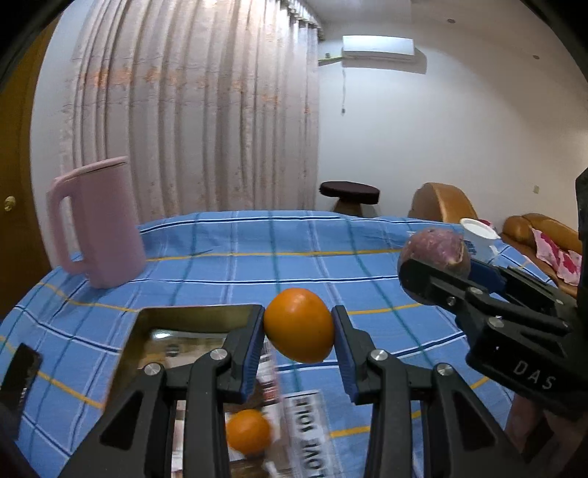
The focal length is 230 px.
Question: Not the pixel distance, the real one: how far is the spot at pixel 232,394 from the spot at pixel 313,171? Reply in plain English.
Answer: It comes to 263.2 cm.

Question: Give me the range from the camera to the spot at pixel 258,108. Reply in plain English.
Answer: 141.5 cm from the camera.

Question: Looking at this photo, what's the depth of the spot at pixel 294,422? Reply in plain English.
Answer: 15.6 cm from the camera.

